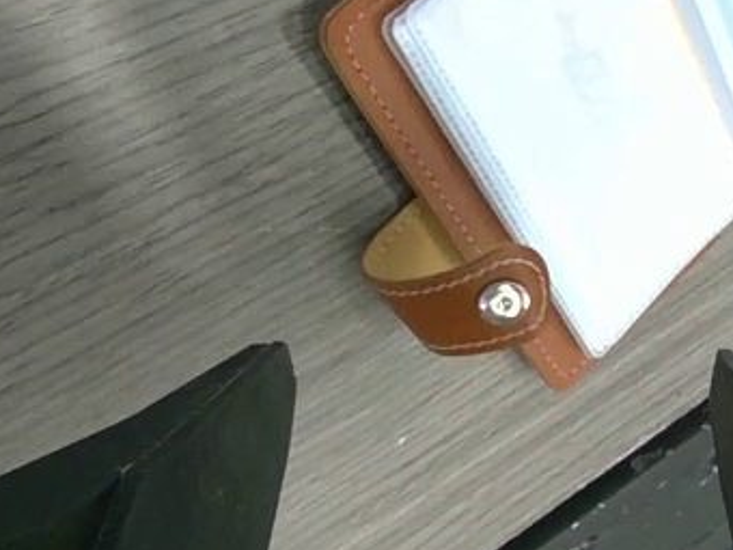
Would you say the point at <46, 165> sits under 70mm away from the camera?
Nope.
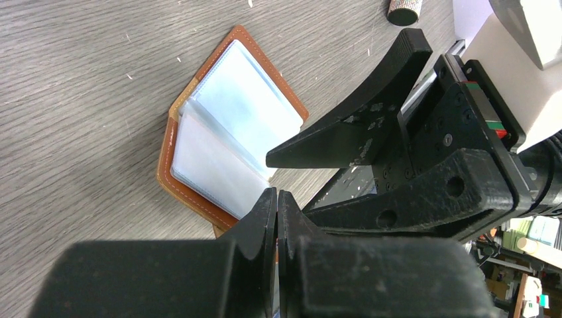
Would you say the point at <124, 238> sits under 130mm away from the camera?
Nope.
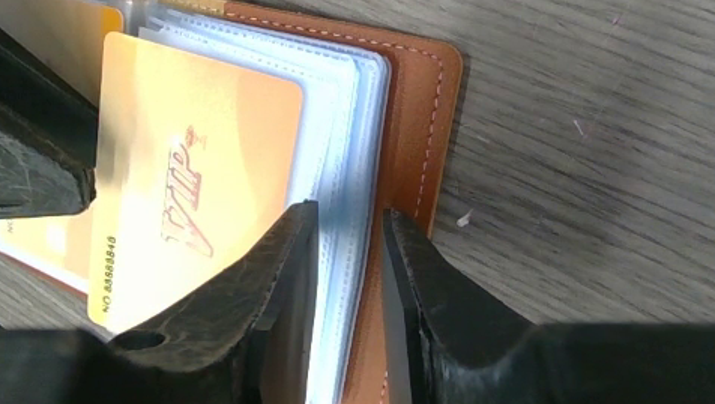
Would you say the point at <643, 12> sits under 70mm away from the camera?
Nope.
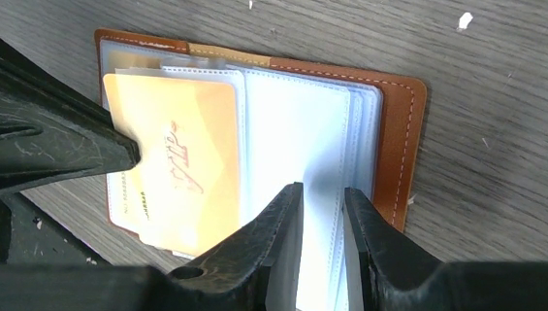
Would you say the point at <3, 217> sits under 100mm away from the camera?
Nope.
